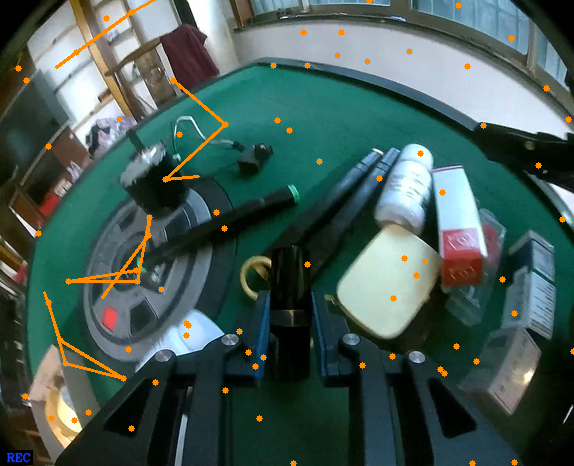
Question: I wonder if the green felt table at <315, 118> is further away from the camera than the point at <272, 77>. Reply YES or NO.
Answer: NO

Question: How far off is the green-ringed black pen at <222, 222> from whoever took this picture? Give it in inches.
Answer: I'd estimate 6.5in.

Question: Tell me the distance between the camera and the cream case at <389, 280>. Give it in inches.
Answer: It's roughly 4.4in from the lens.

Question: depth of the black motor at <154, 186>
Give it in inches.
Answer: Its depth is about 6.7in.

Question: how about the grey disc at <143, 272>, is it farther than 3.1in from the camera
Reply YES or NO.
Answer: YES

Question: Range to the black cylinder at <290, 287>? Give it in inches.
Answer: It's roughly 4.4in from the lens.

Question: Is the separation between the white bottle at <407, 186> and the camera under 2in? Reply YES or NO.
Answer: NO

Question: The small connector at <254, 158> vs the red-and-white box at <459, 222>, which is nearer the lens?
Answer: That's the red-and-white box.

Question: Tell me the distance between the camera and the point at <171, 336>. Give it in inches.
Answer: About 4.2in from the camera.

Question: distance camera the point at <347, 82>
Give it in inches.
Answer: About 11.4in from the camera.

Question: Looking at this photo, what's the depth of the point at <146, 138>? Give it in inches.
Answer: Roughly 12.8in from the viewpoint.

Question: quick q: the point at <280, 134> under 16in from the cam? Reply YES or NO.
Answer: YES

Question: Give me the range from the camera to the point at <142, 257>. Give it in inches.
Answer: Maybe 6.4in.

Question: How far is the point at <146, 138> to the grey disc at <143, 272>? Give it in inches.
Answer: roughly 12.2in

